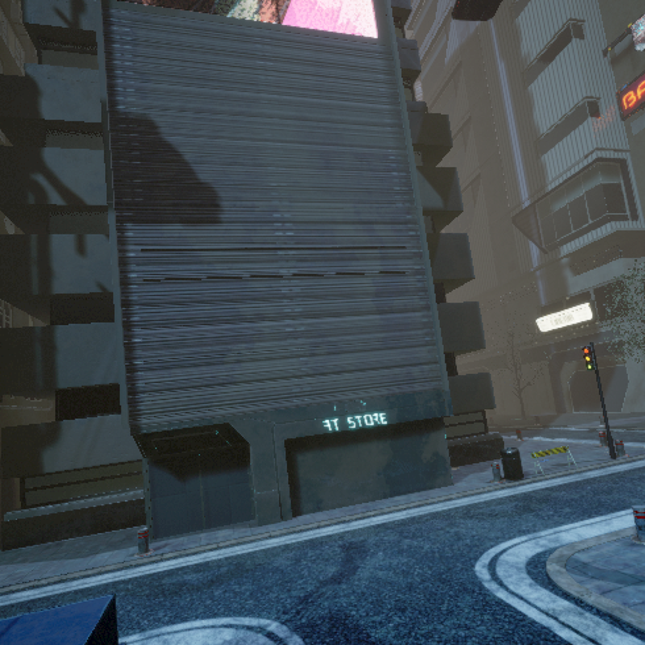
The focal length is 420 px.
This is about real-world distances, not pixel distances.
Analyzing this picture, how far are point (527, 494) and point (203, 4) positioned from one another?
3981 cm

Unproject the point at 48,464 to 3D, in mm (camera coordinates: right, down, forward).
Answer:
(-8228, 4319, 12805)

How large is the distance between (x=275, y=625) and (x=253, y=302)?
326 inches

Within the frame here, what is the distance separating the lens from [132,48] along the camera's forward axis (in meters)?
13.1

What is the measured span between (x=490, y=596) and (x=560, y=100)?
36.3 metres

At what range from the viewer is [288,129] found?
45.1 feet

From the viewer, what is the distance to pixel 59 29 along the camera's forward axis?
1609cm

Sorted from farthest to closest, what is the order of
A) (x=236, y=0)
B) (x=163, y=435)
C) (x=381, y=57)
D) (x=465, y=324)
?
(x=236, y=0), (x=465, y=324), (x=381, y=57), (x=163, y=435)

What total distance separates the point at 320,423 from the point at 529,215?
3187 cm

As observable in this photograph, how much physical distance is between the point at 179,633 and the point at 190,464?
6.04 m

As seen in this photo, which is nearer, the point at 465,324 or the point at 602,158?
the point at 465,324

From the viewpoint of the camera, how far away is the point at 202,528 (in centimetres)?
1135

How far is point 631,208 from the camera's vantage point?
2891 centimetres

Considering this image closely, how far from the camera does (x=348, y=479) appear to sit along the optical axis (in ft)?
39.3

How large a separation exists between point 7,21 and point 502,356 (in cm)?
4104

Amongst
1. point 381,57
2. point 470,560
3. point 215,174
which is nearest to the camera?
point 470,560

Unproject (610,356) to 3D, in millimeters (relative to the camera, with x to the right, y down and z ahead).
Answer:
(19905, 2396, 27990)

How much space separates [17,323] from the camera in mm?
20241

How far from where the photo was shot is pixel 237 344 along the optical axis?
11899 millimetres

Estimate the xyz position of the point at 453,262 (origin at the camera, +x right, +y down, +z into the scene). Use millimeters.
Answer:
(5532, -2435, 17664)

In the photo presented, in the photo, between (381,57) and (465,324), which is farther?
(465,324)

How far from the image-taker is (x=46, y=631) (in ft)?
7.14

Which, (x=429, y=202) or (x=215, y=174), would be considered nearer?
(x=215, y=174)
